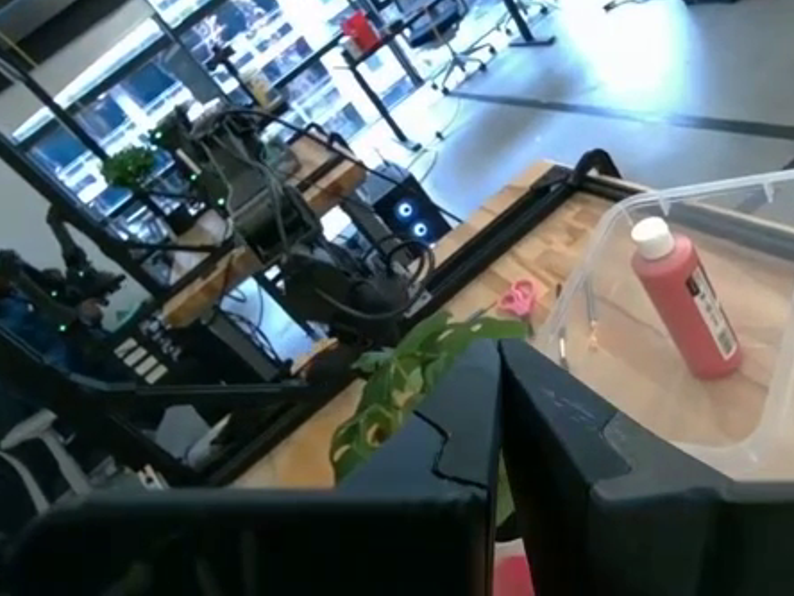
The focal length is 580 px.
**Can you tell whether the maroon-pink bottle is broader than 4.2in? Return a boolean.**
False

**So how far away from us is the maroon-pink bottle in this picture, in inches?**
17.9

